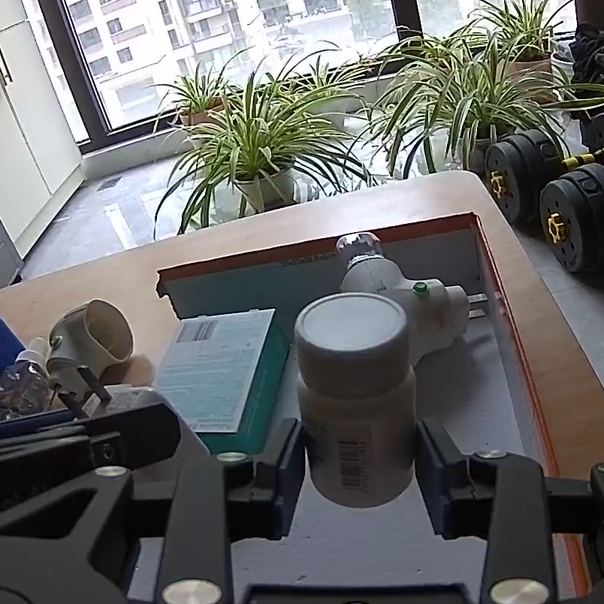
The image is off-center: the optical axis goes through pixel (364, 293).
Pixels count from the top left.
Estimate the camera-relative 3D coordinates of the white pill bottle. Units: cm. Axes: x right, y down, z forward. -> (-0.1, 0.9, 11.9)
